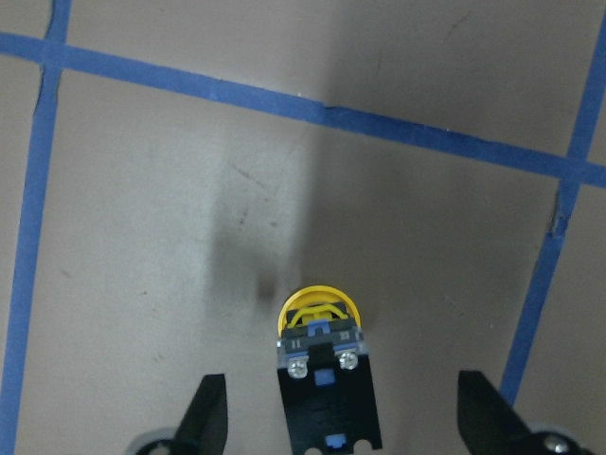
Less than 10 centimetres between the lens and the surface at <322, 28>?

no

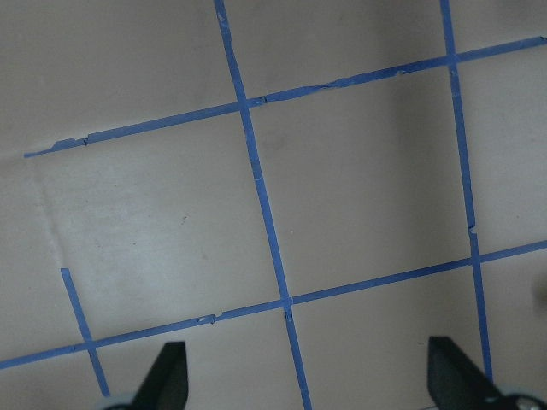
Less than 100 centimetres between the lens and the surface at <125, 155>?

yes

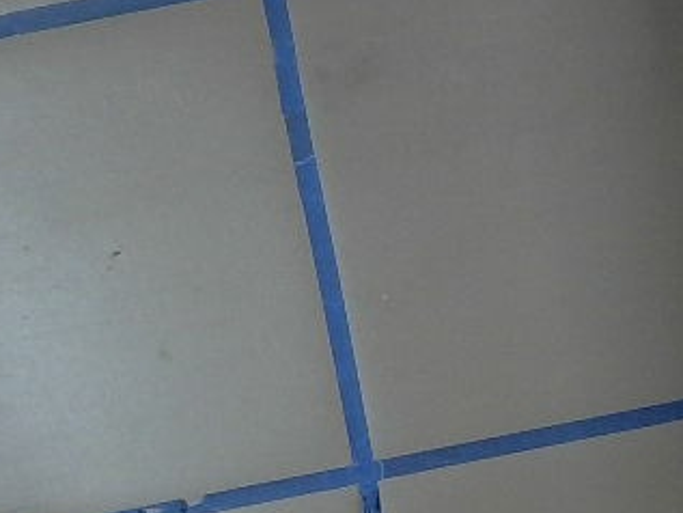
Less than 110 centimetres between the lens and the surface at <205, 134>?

yes

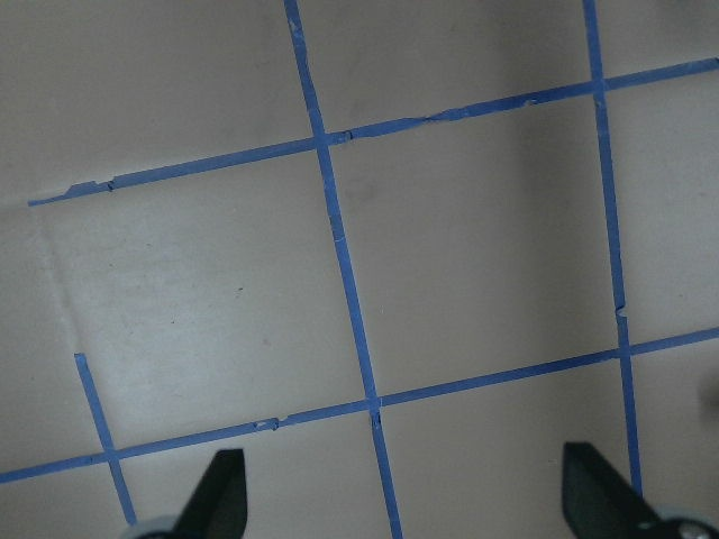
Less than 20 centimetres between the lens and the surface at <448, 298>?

no

